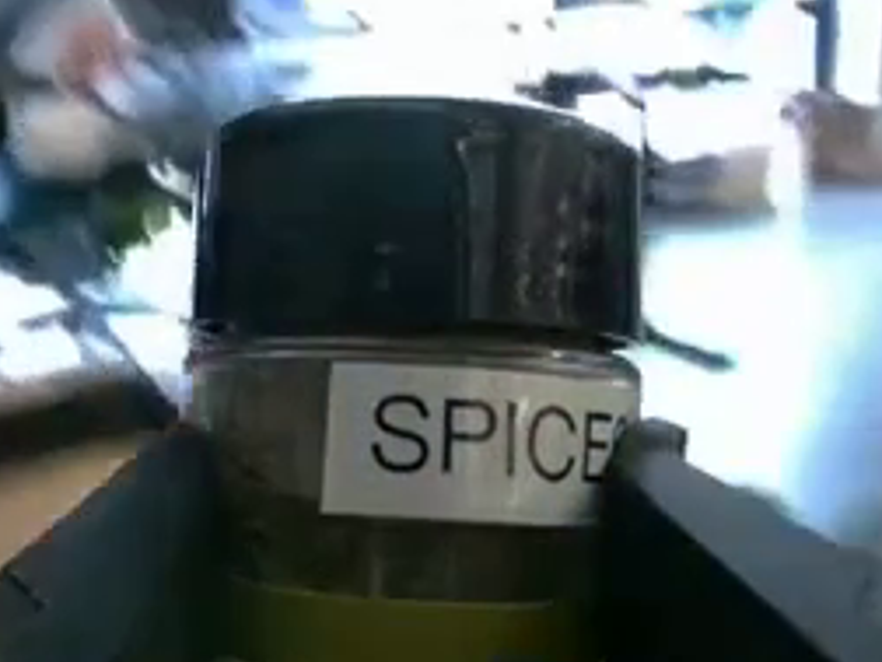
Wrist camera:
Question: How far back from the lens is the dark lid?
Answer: It's 9.4 cm away.

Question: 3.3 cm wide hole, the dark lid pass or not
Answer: yes

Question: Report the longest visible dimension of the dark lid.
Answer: It's 3.9 cm long.

